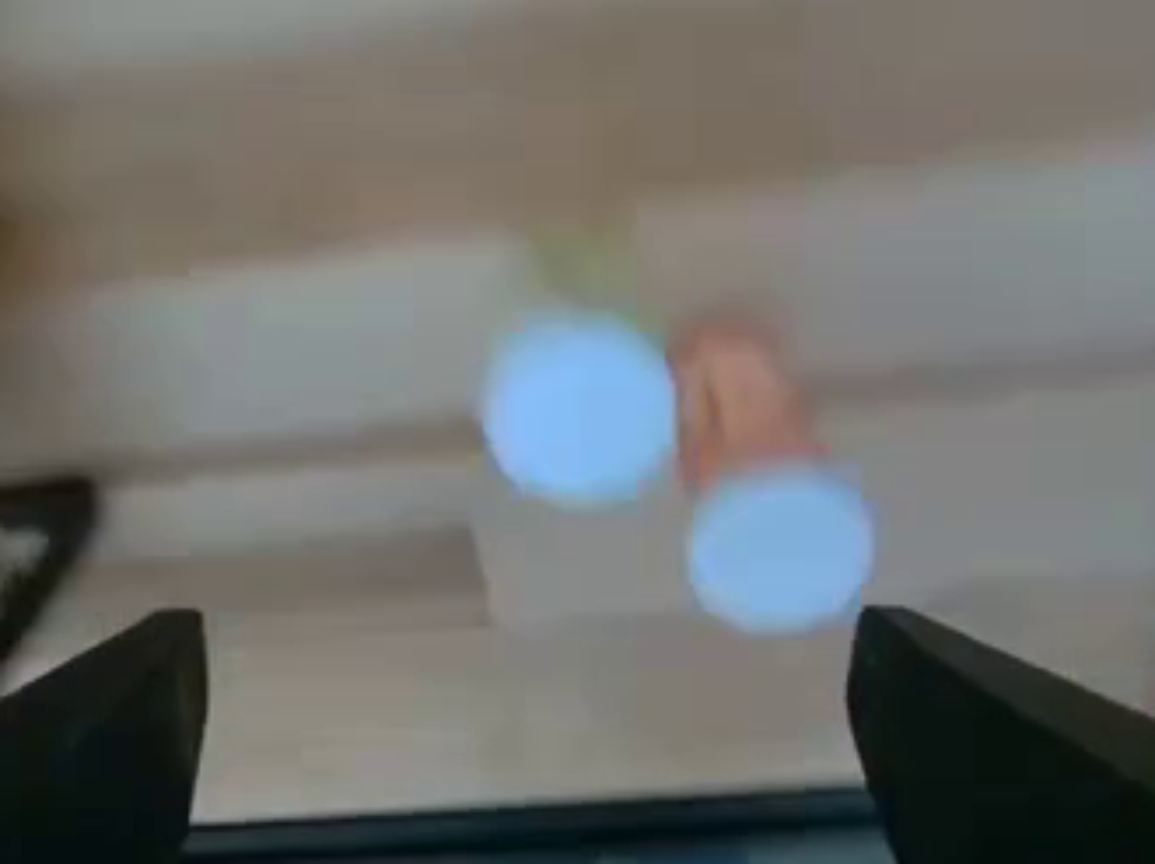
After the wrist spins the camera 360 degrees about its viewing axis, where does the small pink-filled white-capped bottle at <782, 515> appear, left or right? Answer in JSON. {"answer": "right"}
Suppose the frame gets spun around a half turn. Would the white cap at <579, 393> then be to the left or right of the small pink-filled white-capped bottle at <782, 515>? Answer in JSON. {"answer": "right"}
